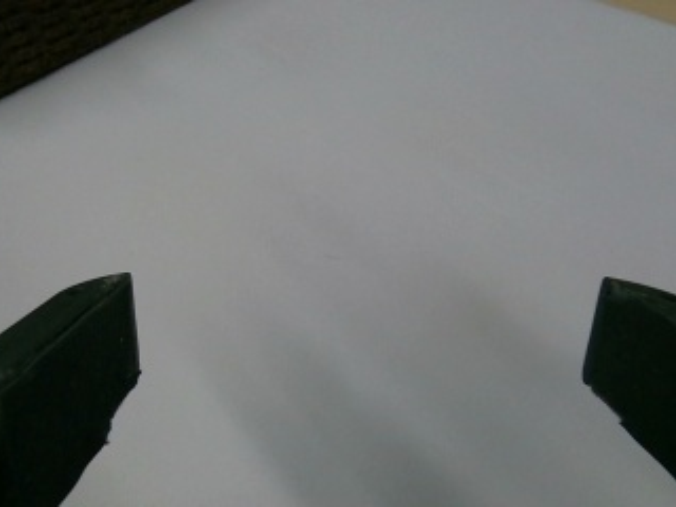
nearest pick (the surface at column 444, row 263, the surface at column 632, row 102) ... surface at column 444, row 263
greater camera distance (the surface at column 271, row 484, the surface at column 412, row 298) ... surface at column 412, row 298
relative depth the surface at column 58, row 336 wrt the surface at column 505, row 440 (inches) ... -4.6
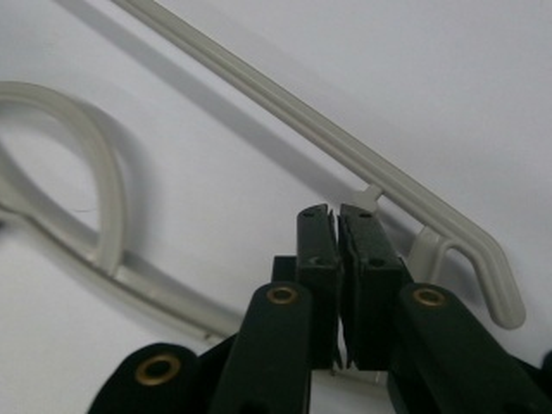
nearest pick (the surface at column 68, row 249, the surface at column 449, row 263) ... surface at column 449, row 263
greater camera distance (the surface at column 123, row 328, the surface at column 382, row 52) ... surface at column 382, row 52
